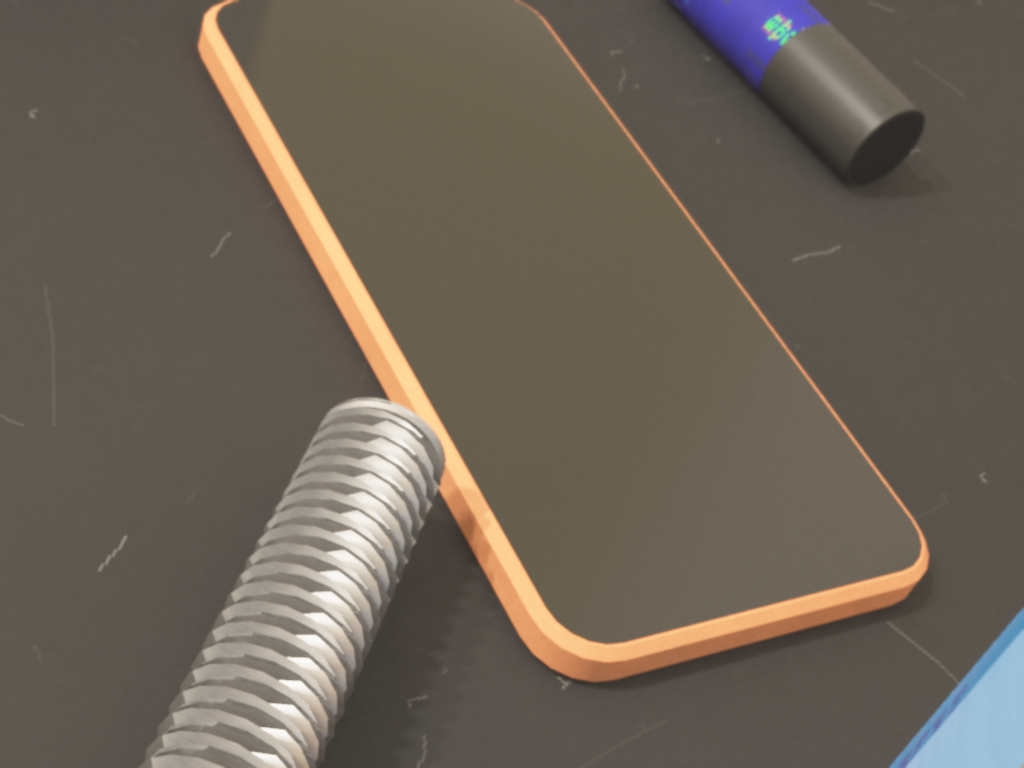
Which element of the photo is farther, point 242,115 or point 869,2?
point 869,2

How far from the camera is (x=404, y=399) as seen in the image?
27.4cm

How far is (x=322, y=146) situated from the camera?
0.308 m

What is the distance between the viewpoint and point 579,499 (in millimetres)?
266

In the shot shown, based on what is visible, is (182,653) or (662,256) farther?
(662,256)

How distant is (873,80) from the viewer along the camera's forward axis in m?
0.359

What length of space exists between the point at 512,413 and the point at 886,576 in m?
0.066

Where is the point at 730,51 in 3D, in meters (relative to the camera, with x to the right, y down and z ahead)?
(0.048, -0.073, 0.378)

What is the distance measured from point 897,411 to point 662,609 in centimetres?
8.5

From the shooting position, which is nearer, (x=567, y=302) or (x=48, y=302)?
(x=48, y=302)

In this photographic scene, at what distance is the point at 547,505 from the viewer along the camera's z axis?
0.263 m

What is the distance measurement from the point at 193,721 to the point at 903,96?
222mm

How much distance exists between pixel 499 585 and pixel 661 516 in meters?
0.030

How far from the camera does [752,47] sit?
14.64 inches

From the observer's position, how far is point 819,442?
0.293m

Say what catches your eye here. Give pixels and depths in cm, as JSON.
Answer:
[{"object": "phone", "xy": [559, 334], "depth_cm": 29.2}]

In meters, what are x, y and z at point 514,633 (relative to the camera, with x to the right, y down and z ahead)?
(0.000, 0.037, 0.254)

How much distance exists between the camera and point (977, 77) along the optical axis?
41.9 cm
